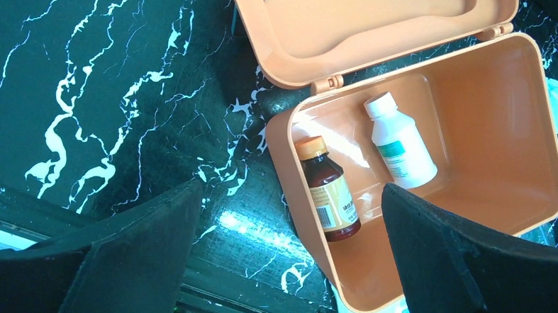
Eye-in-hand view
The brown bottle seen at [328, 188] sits 139 millimetres from the gripper's fingertips.
